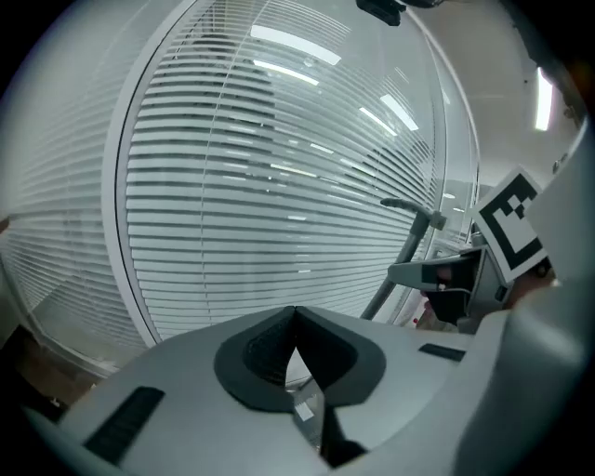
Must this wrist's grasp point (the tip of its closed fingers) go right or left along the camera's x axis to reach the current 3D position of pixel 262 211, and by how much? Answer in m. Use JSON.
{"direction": "left", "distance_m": 0.069}

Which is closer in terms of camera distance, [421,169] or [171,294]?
[171,294]

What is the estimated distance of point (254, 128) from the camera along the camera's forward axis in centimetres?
19.1

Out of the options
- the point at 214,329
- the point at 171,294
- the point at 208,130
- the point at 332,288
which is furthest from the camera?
the point at 332,288

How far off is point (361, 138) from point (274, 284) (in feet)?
1.26

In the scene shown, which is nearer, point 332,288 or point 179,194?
point 179,194

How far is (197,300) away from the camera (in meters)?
0.23

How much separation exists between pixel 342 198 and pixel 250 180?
195 mm

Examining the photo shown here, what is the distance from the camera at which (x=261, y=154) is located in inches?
8.26

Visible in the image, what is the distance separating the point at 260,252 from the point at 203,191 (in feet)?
0.48

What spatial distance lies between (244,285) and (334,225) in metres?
0.23

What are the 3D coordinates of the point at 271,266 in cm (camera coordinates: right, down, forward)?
(-5.2, 5.7, 27.8)

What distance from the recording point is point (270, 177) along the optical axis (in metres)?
0.23

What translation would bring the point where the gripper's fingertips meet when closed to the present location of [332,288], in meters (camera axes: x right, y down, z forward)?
(0.089, 0.087, 0.261)

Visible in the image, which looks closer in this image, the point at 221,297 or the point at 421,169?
the point at 221,297

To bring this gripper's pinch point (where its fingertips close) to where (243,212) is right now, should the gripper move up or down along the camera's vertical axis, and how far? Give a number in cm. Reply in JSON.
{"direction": "up", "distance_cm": 9.7}

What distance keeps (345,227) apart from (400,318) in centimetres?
85.8

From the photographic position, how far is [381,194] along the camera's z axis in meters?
0.34

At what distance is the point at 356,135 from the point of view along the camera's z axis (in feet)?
0.85

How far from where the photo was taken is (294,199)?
25.5 cm

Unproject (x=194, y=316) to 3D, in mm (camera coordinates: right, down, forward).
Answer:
(-220, 168, 238)

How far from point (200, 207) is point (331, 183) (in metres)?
0.25

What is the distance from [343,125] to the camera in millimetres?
243

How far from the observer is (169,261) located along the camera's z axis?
0.644 feet

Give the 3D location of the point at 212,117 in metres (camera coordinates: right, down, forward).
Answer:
(-0.134, -0.190, 0.160)

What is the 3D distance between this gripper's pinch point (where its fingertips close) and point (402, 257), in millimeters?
147

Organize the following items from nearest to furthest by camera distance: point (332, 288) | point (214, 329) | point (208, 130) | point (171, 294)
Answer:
1. point (214, 329)
2. point (208, 130)
3. point (171, 294)
4. point (332, 288)
